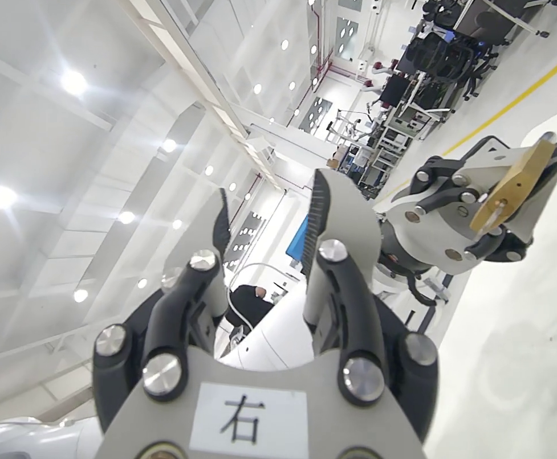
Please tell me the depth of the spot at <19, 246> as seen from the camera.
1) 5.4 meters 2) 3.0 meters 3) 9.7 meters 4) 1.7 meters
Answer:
2
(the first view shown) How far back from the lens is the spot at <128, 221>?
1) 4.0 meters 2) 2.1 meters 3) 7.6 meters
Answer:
1
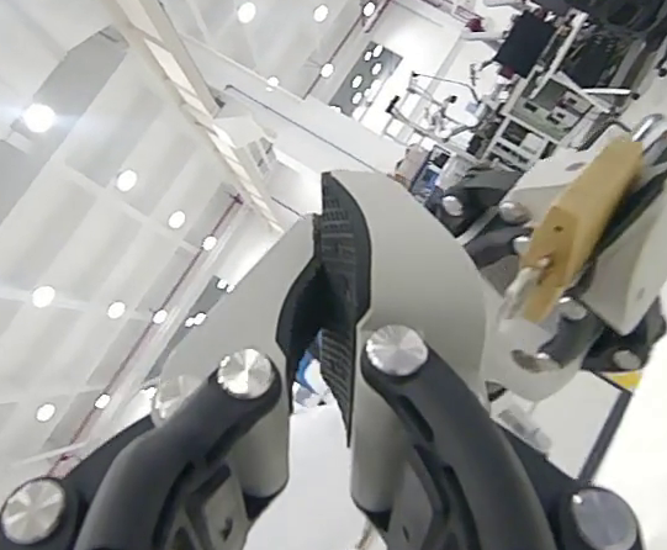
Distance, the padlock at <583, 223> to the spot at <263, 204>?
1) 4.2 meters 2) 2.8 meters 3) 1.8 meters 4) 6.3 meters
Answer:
4
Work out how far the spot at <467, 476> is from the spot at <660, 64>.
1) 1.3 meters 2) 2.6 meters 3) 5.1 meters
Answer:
3
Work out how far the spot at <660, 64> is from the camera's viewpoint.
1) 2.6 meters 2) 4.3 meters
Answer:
2
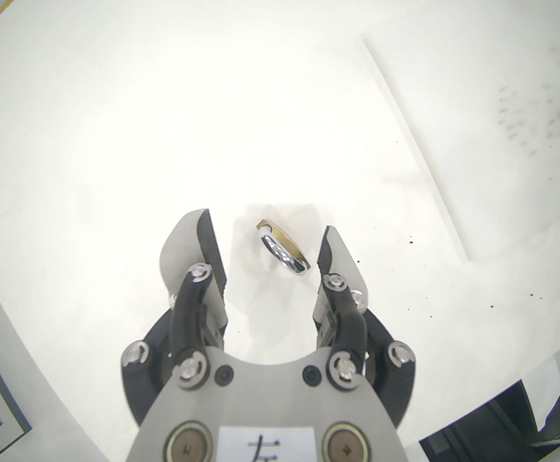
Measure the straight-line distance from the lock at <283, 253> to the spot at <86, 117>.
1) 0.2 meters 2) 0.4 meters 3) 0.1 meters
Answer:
1
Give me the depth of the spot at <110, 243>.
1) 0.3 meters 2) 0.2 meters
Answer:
2
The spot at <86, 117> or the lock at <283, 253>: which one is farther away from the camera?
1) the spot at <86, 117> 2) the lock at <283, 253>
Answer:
1
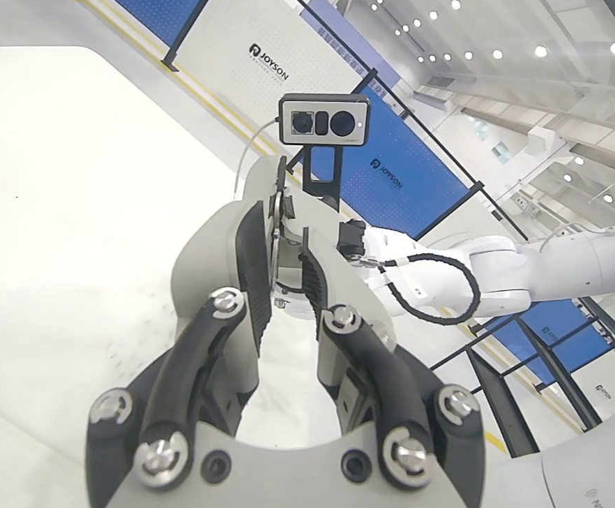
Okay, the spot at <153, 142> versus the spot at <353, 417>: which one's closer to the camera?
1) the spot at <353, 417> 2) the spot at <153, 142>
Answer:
1
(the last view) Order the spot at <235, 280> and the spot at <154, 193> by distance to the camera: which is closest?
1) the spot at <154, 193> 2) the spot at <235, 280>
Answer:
2
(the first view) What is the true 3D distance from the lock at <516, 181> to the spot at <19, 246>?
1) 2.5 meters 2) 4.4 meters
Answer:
2
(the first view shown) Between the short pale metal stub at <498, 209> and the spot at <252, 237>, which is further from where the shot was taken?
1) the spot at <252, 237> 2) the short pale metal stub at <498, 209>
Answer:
1
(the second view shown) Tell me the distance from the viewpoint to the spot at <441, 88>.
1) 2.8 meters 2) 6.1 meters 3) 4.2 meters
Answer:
2
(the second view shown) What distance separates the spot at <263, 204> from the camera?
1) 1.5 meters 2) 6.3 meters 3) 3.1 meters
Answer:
2
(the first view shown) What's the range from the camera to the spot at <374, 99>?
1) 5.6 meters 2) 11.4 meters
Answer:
1
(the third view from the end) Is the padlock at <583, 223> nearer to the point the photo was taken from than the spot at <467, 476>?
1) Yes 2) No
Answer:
2
